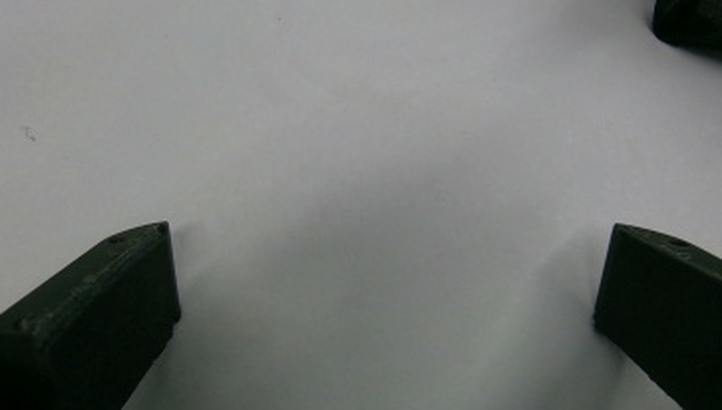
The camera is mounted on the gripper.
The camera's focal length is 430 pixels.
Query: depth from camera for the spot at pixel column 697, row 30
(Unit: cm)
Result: ~13.1 cm
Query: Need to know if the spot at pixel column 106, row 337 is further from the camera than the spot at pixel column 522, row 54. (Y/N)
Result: N
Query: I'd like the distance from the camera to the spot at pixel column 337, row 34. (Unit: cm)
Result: ~13.5 cm
